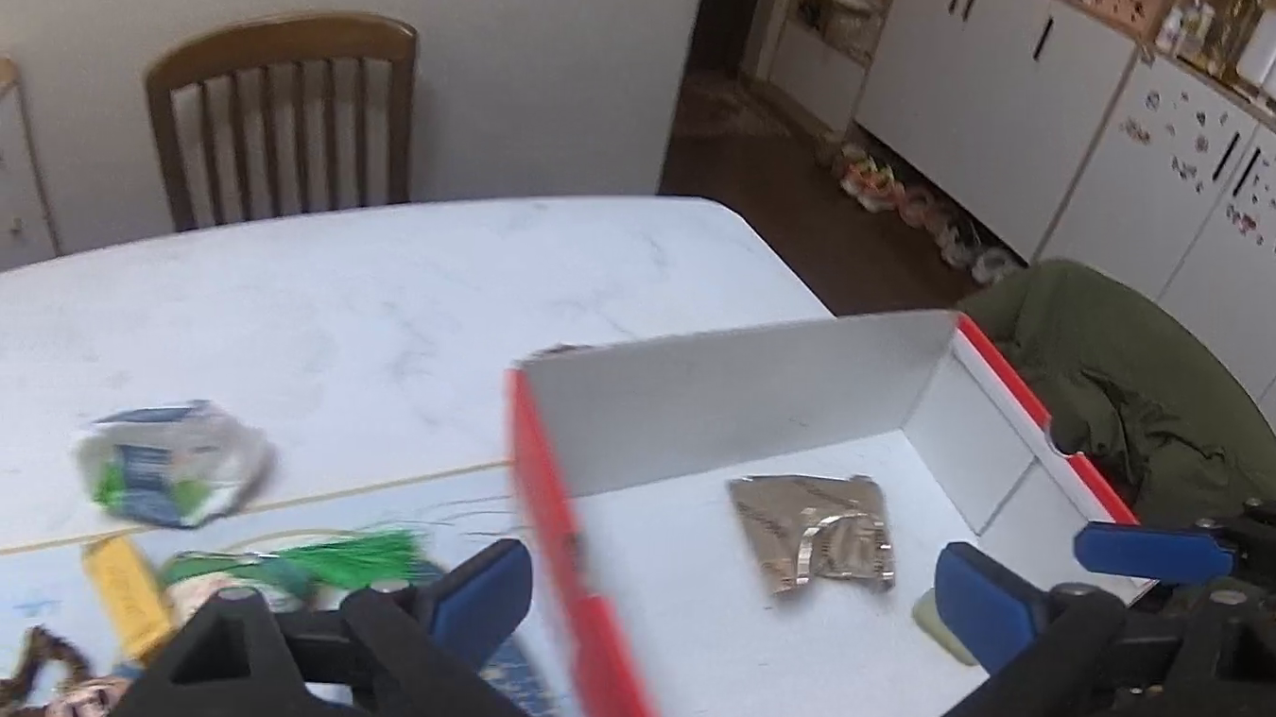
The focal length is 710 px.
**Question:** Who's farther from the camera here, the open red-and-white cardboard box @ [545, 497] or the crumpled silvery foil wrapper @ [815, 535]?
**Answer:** The crumpled silvery foil wrapper

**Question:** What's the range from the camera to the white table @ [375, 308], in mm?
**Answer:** 459 mm

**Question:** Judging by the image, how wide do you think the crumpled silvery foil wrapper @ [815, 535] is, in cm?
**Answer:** 7.7 cm

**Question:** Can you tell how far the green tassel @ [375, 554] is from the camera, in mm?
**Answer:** 325 mm

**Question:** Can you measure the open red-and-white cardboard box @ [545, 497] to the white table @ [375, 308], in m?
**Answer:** 0.277 m

